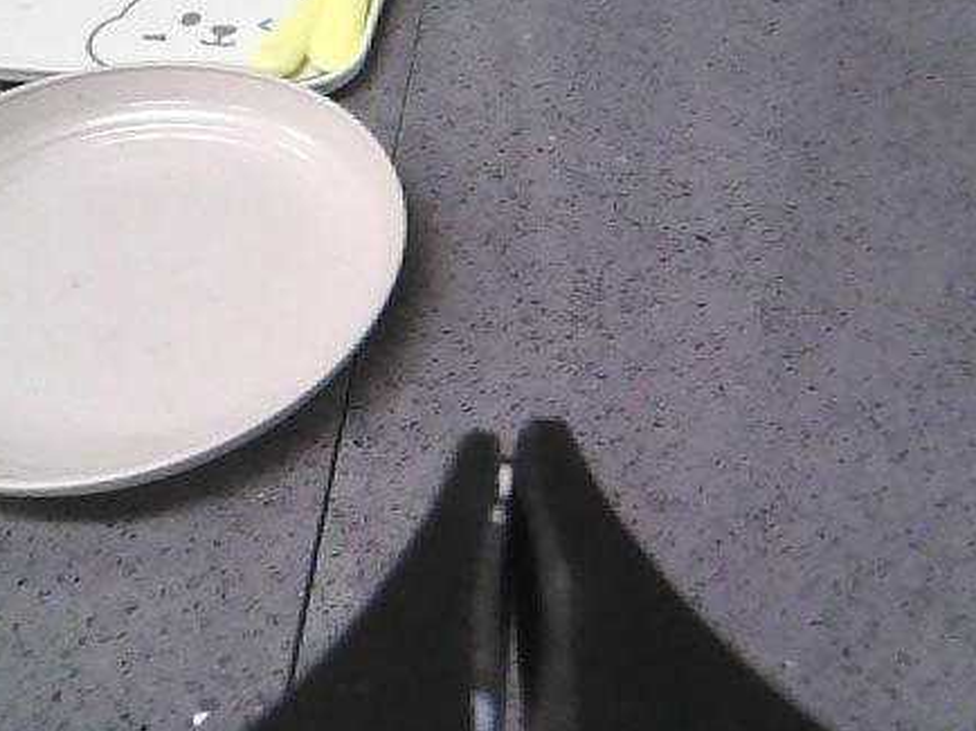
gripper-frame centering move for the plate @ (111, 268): 14.9 cm left and 9.3 cm down.
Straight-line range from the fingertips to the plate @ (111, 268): 32.6 cm.
